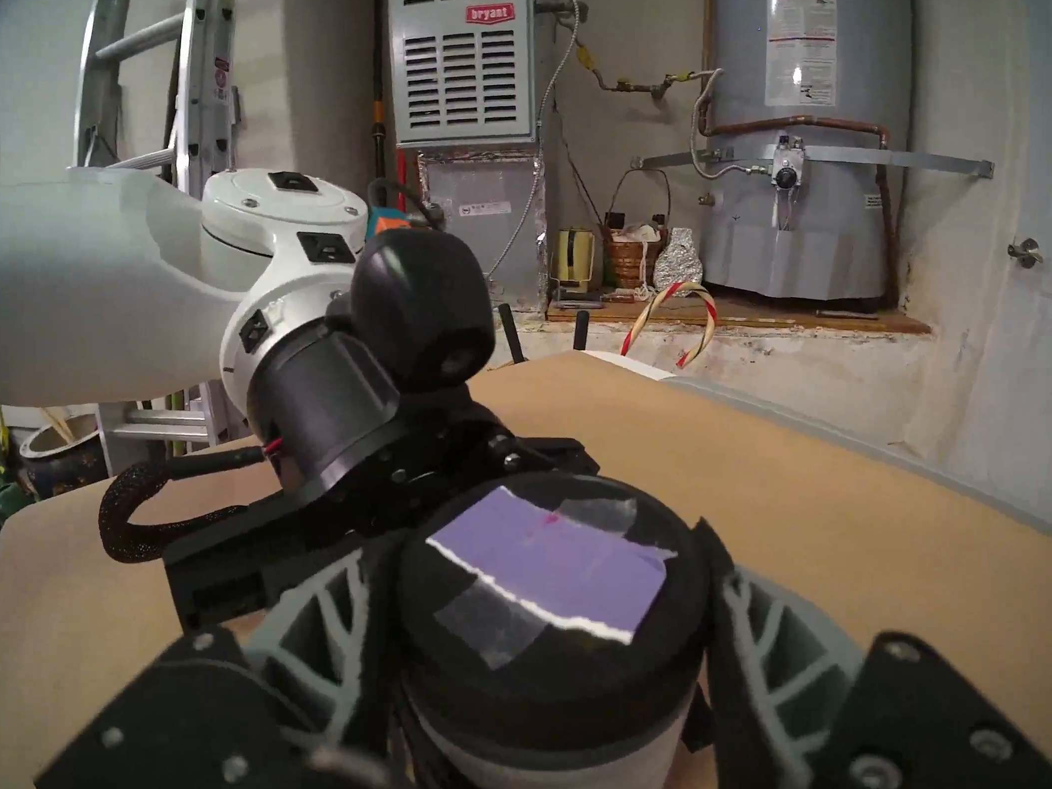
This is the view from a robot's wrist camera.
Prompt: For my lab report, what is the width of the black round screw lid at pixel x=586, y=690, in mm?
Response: Roughly 59 millimetres.

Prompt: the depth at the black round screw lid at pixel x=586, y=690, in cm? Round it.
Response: Roughly 7 centimetres.

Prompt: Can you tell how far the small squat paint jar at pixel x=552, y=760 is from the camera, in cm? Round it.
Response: Roughly 8 centimetres.

